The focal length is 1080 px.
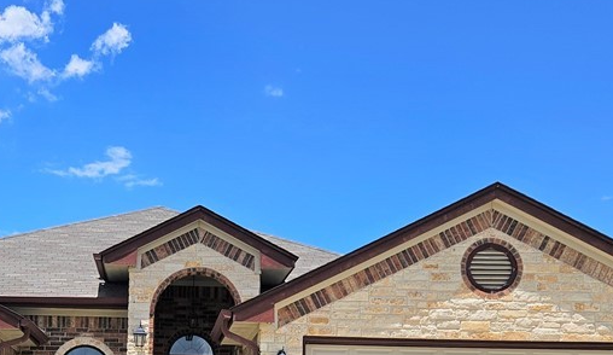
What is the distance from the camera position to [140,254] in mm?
18615

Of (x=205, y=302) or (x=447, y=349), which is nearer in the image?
(x=447, y=349)

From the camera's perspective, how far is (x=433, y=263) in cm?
1664

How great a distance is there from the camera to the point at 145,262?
18.7 m

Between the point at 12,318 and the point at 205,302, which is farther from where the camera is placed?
the point at 205,302

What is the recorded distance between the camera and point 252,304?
1608 centimetres

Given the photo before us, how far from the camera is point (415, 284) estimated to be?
54.2 feet

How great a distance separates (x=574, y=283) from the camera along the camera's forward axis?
16.8 m

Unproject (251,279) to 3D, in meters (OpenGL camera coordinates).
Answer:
(-0.96, -1.78, -18.87)

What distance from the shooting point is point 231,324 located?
1635cm

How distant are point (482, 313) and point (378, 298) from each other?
1550mm

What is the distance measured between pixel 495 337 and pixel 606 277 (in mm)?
1925

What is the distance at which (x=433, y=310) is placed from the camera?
54.1 feet

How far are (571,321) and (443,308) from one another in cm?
190

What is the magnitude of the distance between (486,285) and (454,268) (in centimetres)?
55

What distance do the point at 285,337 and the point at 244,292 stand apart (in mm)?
2769

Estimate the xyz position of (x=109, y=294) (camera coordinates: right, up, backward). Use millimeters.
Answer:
(-3510, -2078, -19058)

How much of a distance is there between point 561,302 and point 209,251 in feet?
19.4

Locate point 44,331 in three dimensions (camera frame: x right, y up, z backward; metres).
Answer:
(-4.65, -2.73, -18.81)

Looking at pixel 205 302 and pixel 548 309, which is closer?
pixel 548 309

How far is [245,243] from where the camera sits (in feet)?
62.1
